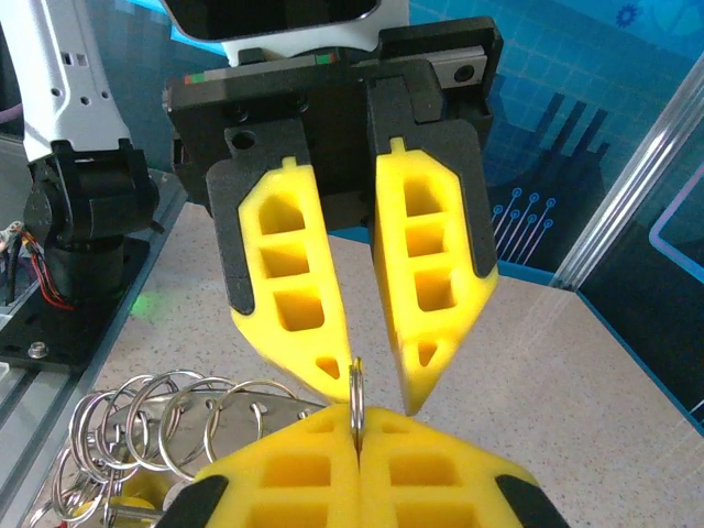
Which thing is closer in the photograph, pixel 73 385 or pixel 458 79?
pixel 458 79

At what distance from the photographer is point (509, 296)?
2.333ft

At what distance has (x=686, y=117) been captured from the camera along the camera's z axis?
2.272ft

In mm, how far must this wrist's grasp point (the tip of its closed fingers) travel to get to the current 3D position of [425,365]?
22

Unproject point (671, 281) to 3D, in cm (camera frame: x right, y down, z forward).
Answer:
(51.0, 2.0, 68.4)

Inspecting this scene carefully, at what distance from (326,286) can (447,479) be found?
5.0cm

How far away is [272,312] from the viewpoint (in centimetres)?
10.1

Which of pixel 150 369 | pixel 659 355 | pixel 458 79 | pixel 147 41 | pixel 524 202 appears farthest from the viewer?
pixel 524 202

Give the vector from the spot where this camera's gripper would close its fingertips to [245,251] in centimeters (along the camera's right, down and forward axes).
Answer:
(-2.7, -3.9, 1.0)

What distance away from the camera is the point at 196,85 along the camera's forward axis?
0.115 m

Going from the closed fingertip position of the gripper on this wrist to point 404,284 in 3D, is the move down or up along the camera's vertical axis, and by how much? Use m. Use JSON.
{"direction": "up", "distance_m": 0.031}

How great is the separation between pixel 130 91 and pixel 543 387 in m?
0.690

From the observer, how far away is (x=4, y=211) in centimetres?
48.4

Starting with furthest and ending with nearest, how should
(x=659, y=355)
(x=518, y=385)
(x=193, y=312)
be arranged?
(x=659, y=355) > (x=518, y=385) > (x=193, y=312)

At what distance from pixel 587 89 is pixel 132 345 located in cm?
73.9

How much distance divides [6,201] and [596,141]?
869 millimetres

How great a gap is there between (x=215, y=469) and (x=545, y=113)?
0.770m

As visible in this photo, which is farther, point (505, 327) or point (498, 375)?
point (505, 327)

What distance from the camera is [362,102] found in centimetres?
11.8

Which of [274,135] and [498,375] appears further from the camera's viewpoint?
[498,375]

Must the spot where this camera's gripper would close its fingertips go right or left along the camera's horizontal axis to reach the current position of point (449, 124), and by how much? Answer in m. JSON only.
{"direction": "right", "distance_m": 0.023}

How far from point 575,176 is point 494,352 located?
40.6 cm

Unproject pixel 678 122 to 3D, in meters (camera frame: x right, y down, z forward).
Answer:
(0.533, -0.240, 0.699)

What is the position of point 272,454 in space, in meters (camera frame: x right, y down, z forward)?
(-0.013, 0.030, 0.070)

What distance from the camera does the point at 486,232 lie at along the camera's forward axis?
0.106 metres

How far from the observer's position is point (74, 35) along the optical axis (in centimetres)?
31.3

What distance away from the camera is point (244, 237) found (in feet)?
0.340
